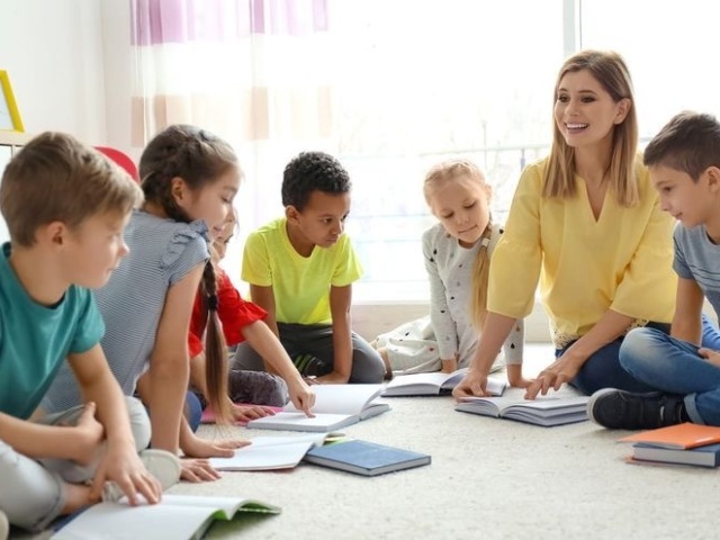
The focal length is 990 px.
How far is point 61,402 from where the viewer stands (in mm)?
1540

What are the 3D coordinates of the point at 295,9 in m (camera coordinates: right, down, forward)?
(-0.22, -0.90, 3.43)

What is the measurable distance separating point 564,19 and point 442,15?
44cm

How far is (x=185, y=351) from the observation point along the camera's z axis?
1577mm

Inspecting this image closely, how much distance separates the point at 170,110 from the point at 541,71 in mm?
1340

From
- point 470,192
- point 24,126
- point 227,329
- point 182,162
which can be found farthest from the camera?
point 24,126

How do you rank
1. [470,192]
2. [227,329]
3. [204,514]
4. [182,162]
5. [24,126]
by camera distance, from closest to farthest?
[204,514] < [182,162] < [227,329] < [470,192] < [24,126]

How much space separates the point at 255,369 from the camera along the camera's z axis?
2510 millimetres

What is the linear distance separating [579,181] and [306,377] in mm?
852

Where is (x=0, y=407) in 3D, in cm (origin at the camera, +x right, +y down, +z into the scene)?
(-50, 19, 137)

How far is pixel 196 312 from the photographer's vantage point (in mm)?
2000

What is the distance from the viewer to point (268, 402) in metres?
2.21

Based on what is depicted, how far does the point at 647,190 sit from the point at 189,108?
187 cm

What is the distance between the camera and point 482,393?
219 cm

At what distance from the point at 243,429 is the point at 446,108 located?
6.47 ft

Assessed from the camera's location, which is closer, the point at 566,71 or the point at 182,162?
the point at 182,162

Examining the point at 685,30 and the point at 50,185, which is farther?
the point at 685,30

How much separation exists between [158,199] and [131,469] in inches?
20.6

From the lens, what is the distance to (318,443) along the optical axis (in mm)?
1673

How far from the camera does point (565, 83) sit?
218 cm

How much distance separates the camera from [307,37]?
3451mm

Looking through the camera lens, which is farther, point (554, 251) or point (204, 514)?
point (554, 251)

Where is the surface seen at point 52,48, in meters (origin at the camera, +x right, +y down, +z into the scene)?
(-1.05, -0.75, 3.38)
